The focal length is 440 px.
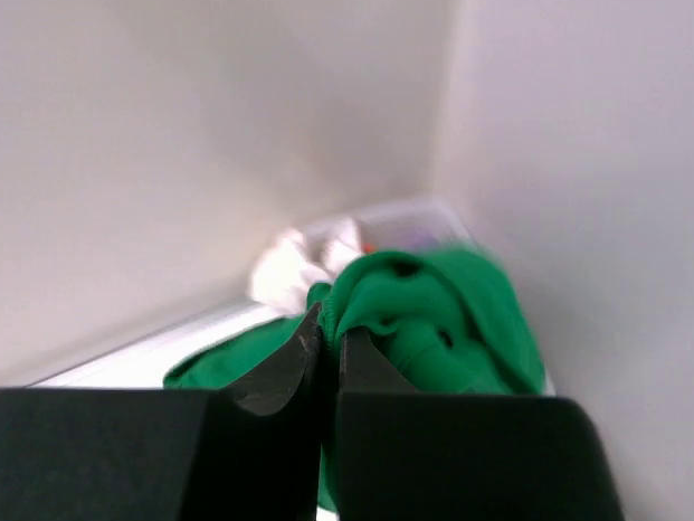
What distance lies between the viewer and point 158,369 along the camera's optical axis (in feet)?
2.121

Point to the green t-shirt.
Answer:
(455, 316)

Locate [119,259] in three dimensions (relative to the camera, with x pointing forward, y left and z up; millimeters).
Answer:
(527, 274, 1)

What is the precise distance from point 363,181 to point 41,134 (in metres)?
0.374

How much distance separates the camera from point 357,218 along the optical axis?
65.9cm

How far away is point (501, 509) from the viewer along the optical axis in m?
0.029

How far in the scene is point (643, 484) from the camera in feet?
1.652

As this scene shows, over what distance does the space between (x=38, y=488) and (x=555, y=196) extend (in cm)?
48.6

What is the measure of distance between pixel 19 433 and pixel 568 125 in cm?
44.8

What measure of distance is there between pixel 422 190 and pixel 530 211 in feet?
0.728

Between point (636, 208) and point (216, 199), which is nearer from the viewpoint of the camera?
point (636, 208)

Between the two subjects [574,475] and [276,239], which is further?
[276,239]

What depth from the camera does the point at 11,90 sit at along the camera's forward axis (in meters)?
0.339

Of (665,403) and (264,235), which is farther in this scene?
(264,235)

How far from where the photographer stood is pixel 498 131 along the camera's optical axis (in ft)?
1.592

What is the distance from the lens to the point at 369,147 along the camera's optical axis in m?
0.566

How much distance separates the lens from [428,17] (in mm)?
454

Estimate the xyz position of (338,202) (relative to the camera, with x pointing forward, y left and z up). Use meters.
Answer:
(0.629, 0.013, 0.082)
